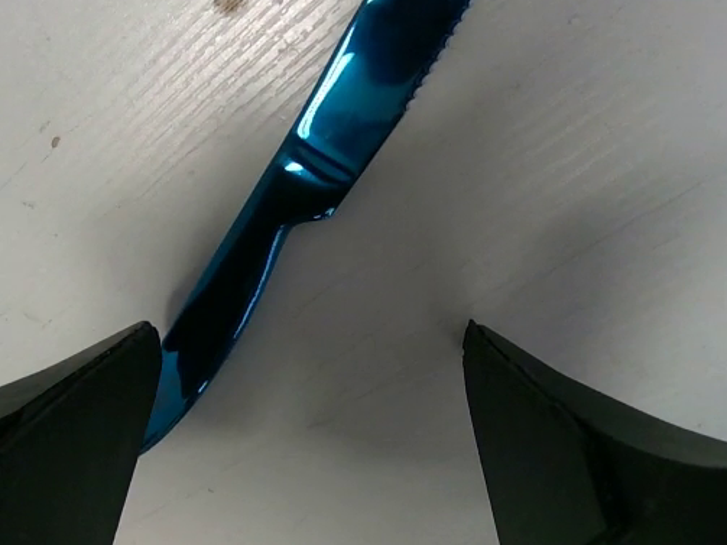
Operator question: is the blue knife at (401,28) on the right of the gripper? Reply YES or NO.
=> YES
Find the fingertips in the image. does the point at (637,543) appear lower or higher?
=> lower
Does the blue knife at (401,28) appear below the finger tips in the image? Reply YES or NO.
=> NO
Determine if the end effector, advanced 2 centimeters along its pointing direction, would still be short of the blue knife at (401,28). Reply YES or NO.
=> YES
